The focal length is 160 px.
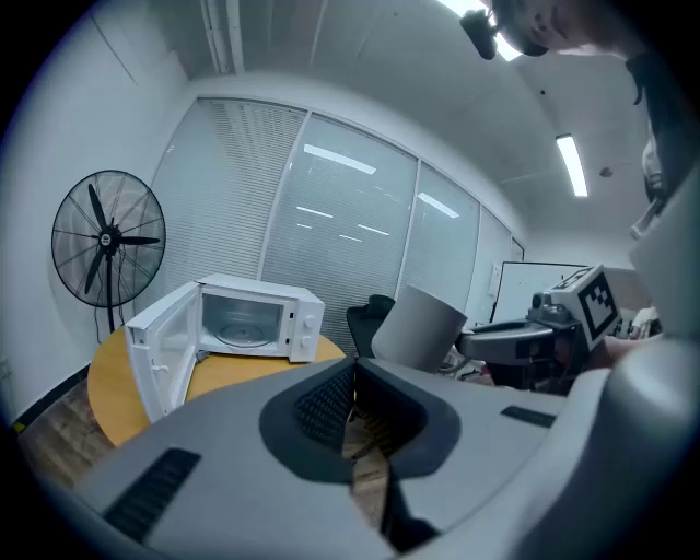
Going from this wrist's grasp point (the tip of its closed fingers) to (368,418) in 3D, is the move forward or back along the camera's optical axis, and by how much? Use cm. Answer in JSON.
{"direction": "back", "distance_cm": 2.2}

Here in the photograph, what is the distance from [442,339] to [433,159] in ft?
6.820

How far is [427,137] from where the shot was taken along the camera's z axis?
4.657 feet

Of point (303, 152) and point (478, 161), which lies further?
point (478, 161)

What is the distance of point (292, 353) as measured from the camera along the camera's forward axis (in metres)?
0.561

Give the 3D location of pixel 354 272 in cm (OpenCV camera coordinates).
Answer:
(2.5, -5.1, 128.2)

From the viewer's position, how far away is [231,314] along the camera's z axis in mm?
681

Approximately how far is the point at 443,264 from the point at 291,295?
1594 mm

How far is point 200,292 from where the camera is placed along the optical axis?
0.412 m

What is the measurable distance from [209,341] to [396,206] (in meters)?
1.538

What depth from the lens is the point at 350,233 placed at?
1.238 metres

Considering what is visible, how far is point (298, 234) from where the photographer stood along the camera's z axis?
1106mm

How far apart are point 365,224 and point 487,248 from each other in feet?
6.288

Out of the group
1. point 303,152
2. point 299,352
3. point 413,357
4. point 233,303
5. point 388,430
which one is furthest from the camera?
point 303,152

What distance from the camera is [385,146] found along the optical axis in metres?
1.268

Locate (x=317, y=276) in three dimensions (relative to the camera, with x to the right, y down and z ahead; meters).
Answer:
(-0.247, -0.023, 1.183)

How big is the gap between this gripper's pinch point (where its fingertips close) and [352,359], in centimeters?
1.0

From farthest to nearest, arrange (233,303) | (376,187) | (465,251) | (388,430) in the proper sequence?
(465,251), (376,187), (233,303), (388,430)

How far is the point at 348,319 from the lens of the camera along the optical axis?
1.068 meters

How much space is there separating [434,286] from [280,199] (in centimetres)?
159.6

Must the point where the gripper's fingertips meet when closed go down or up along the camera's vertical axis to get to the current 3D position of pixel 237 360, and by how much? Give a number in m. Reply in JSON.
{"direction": "down", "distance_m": 0.232}

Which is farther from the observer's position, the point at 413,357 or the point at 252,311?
the point at 252,311

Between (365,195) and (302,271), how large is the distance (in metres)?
0.790

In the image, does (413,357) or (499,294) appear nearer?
(413,357)

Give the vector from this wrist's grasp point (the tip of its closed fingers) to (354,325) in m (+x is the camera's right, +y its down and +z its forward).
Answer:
(0.013, 0.251, 0.954)

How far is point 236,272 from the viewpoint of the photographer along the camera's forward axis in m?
0.991

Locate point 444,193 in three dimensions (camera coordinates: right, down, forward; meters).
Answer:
(1.020, -0.951, 1.554)
